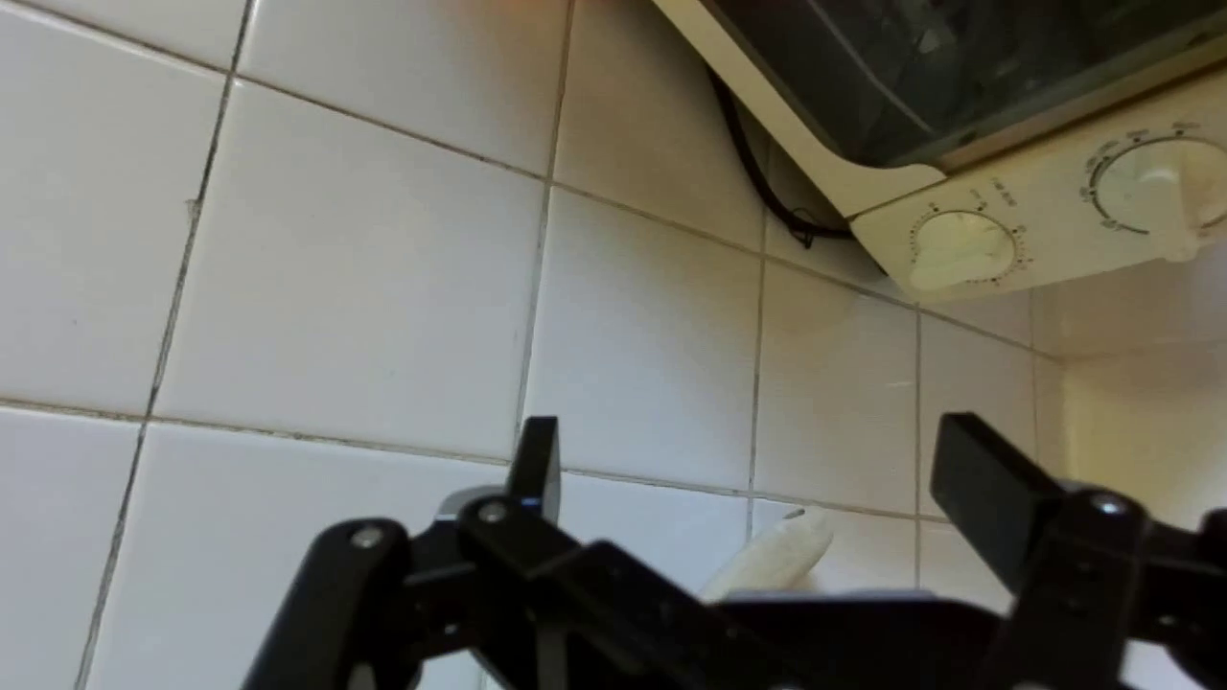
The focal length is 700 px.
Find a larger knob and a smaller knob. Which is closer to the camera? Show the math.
Larger knob: pixel (1160, 188), depth ≈ 22.7 cm
Smaller knob: pixel (960, 248), depth ≈ 29.4 cm
Comparison: 22.7 < 29.4
Closer: larger knob
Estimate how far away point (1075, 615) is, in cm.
8.3
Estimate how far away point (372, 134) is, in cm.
23.9
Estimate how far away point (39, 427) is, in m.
0.18
